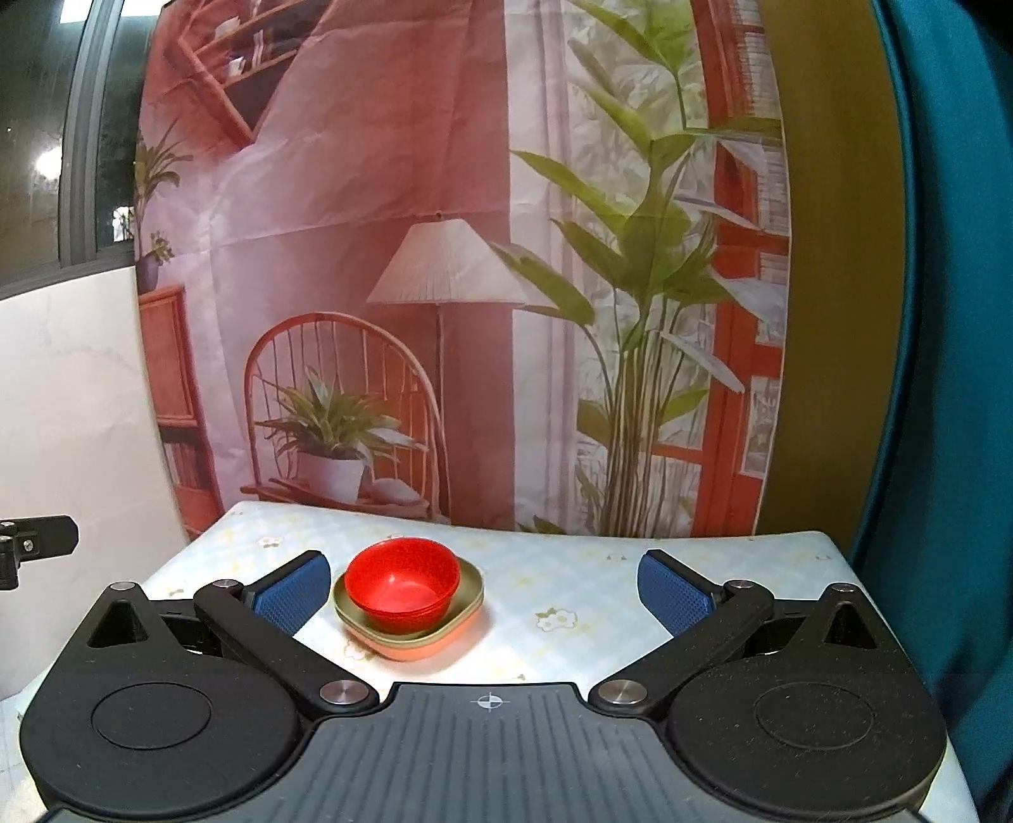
object width the red bowl	12 cm
the red bowl camera range	52 cm
